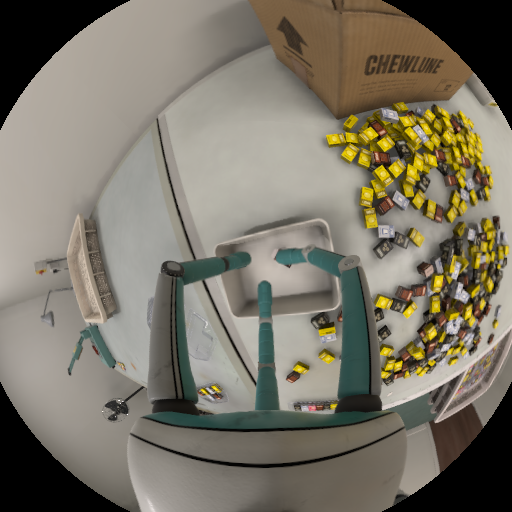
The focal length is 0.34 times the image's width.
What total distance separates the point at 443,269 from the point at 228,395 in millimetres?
553

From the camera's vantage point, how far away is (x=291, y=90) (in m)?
0.191

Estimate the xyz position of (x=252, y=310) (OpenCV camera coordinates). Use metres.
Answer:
(-0.005, 0.079, 0.242)

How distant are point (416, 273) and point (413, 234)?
63mm

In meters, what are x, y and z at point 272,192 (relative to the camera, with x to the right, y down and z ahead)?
(0.024, -0.092, 0.237)

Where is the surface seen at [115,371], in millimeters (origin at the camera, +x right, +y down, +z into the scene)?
(-2012, 1654, 1466)

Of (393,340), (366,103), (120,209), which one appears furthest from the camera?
(120,209)

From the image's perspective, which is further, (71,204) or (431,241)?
(71,204)

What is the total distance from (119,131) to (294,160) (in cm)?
49.5

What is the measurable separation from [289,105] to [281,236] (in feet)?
0.724

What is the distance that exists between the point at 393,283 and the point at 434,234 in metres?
0.106

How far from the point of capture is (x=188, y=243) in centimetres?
30.4

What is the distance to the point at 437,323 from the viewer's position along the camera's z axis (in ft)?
0.509

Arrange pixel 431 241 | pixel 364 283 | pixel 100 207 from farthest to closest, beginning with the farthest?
pixel 100 207, pixel 431 241, pixel 364 283

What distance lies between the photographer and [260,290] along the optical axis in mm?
175

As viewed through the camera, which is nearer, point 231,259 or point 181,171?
point 231,259

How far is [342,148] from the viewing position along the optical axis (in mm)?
190

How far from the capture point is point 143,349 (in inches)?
18.63

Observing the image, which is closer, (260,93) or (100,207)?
(260,93)

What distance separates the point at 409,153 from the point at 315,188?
156 millimetres

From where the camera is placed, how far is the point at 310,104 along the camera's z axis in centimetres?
18.8

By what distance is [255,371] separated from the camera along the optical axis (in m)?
0.303

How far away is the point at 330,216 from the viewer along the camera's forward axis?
215 mm
